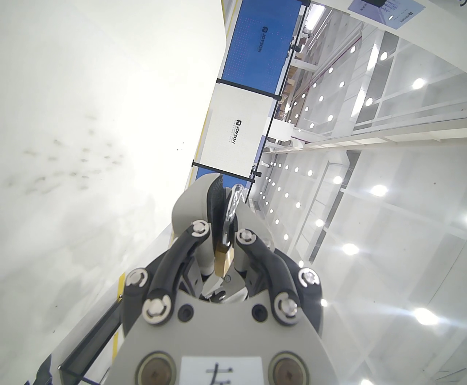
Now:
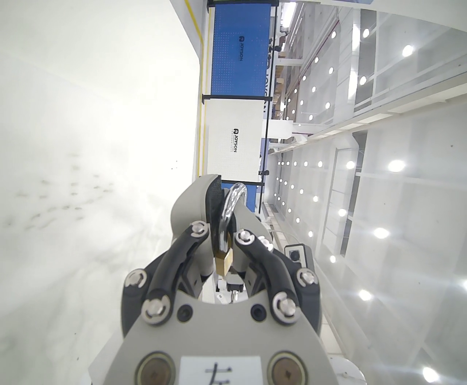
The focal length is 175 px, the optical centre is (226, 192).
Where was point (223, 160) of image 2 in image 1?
[220, 149]
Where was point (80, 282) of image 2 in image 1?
[72, 255]
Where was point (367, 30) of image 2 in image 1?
[385, 53]
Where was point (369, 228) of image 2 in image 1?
[341, 242]
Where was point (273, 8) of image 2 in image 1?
[303, 7]
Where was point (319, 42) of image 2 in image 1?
[337, 53]
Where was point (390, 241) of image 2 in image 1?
[357, 258]
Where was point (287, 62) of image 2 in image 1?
[302, 65]
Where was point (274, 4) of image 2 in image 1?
[305, 4]
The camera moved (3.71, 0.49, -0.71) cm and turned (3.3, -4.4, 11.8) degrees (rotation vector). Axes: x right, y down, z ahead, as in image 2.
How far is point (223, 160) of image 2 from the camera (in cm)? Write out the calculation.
Same point in image 1: (220, 149)
Lens distortion: small
Without the rotation = (220, 149) rotated by (-3.3, 4.4, -11.8) degrees = (226, 160)
Parallax in x = 226 - 223 = 3 px, too small to triangulate
Estimated depth ≈ 316.5 cm
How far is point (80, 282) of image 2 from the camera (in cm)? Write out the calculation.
Same point in image 1: (72, 255)
Lens distortion: too large to triangulate
Estimated depth ≈ 20.1 cm
